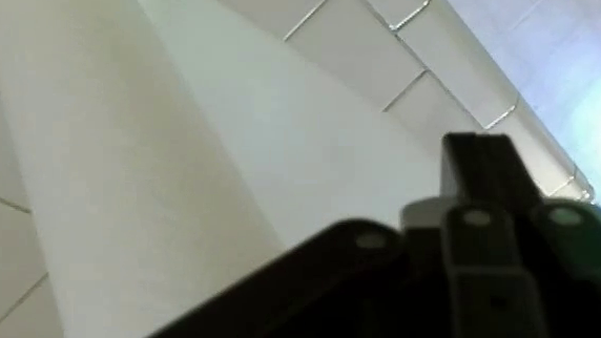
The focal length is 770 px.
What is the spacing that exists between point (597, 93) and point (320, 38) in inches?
80.96

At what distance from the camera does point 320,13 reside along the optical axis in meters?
0.451

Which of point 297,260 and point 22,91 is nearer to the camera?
point 297,260

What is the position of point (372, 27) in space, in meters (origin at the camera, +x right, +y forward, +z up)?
(0.045, 0.474, 0.088)

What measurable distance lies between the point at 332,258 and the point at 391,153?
44.0 centimetres

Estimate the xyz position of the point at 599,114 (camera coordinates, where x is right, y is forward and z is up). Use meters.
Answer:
(0.952, 2.400, 0.172)

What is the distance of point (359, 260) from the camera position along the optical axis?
0.116 m

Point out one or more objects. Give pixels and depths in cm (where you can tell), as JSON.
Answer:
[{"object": "sheet", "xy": [286, 129]}, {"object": "roll", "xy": [97, 129], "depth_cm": 20.8}]

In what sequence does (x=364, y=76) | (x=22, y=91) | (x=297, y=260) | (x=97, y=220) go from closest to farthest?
(x=297, y=260) < (x=97, y=220) < (x=22, y=91) < (x=364, y=76)

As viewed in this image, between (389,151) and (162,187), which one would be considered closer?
(162,187)

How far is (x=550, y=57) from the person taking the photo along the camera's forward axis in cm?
208.7

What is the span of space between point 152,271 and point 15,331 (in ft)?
1.254

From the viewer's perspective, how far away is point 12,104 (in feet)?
0.792

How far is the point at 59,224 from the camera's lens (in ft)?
0.653

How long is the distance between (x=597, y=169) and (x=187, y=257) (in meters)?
2.675

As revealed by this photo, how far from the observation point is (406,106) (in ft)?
1.764

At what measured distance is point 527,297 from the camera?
9.9 cm

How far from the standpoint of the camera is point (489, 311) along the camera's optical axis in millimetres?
97
